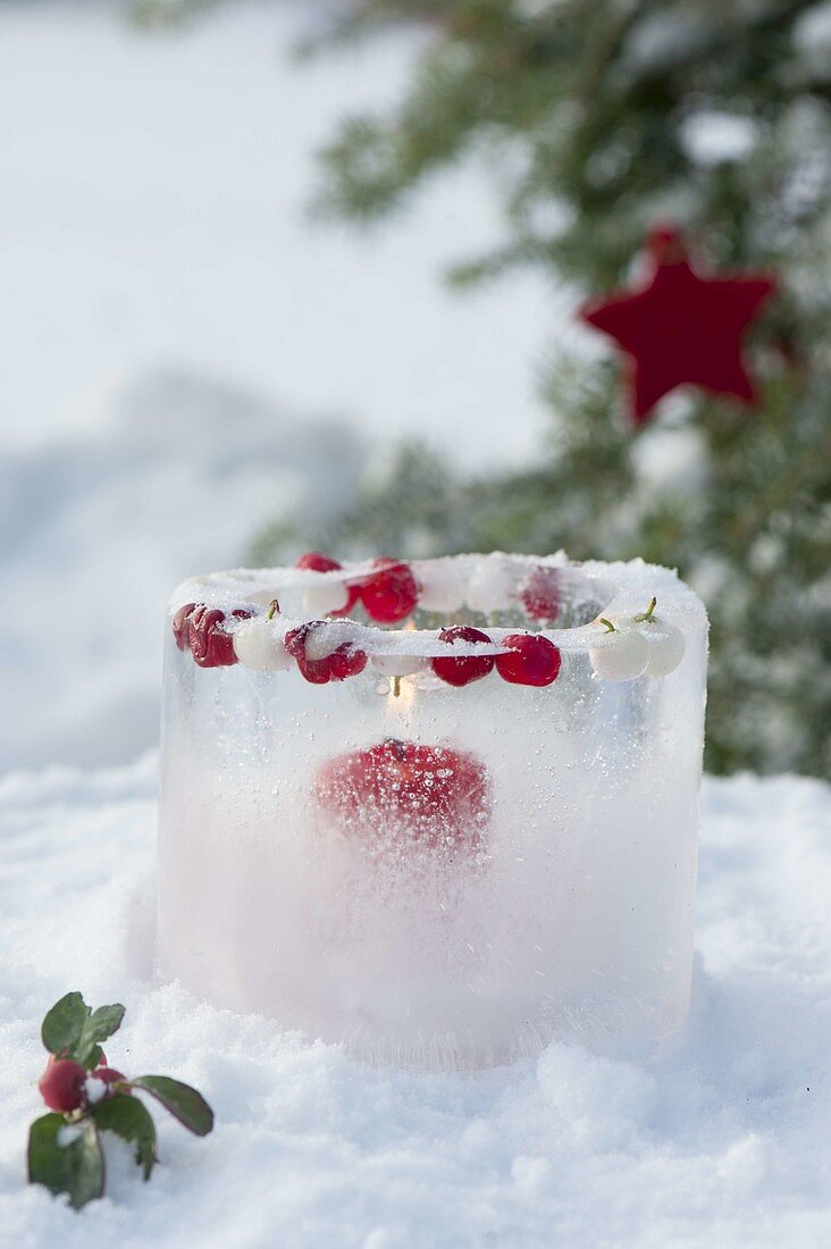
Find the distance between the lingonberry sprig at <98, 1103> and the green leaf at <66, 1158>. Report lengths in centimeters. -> ~1.7 centimeters
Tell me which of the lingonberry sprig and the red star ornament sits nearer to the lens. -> the lingonberry sprig
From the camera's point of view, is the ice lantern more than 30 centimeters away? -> yes
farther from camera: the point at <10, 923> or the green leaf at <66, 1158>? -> the point at <10, 923>
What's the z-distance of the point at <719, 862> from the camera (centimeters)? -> ~74.9 centimeters
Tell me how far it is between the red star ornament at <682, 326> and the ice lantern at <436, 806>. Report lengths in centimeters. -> ~35.1 centimeters
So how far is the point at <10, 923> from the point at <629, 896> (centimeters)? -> ~20.6 centimeters
